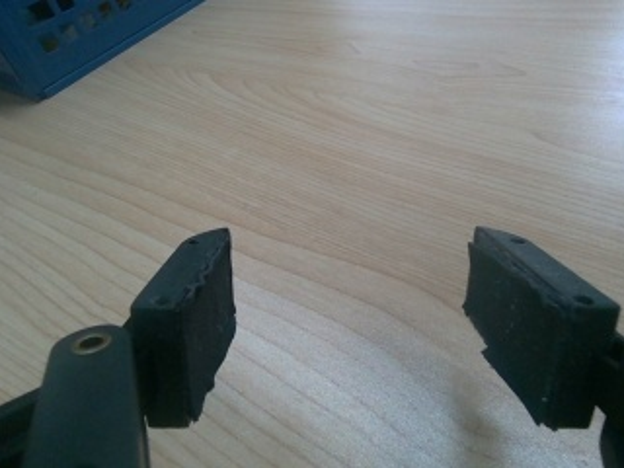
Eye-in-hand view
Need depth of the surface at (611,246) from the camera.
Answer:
0.144 meters
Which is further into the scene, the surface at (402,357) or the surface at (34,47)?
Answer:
the surface at (34,47)
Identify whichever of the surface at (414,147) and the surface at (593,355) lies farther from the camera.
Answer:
the surface at (414,147)
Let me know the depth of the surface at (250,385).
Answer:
0.134 meters
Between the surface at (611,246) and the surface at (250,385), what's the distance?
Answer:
0.130 meters
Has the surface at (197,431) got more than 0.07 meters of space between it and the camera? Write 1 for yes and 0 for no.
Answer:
1
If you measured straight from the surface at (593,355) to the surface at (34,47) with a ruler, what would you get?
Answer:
0.356 meters
